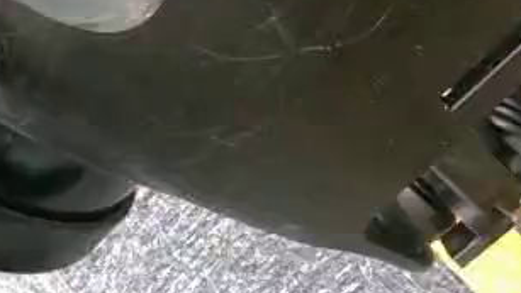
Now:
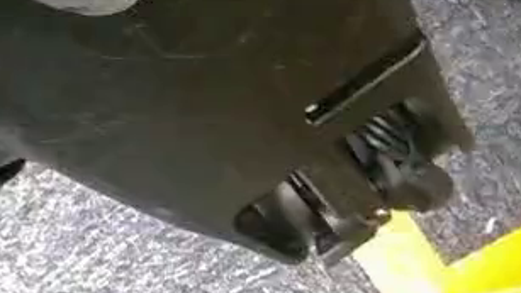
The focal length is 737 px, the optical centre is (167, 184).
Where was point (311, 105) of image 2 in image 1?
[447, 89]
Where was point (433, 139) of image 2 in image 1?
out of view
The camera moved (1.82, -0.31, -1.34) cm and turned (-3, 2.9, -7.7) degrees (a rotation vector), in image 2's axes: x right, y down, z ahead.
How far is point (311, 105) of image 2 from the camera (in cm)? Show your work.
Same point in image 1: (447, 89)
Lens distortion: small
Corrected for the turn = (447, 89) rotated by (3, -2.9, 7.7) degrees = (419, 87)
Shift in x = 419 - 311 = 108 px
Pixels from centre = 419 - 167 = 252 px
Depth = (focal length * move right - pixels from centre * move ahead) / shift = (737 * 1.82 - 252 * (-1.34)) / 108 = (1341.34 - (-337.68)) / 108 = 1679.02 / 108 = 15.5 cm
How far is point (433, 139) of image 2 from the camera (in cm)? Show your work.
Same point in image 1: out of view, so can't triangulate
Estimated depth ≈ 19.6 cm
